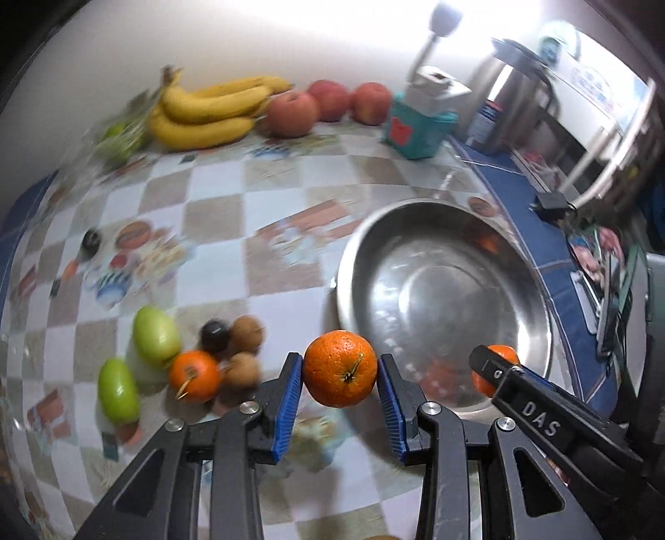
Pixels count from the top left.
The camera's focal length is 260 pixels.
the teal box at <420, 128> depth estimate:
11.1 in
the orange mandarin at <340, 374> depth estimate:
4.2 in
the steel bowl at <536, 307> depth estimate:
8.8 in
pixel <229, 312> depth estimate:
7.7 in
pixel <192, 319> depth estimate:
7.4 in
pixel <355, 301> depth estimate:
7.5 in
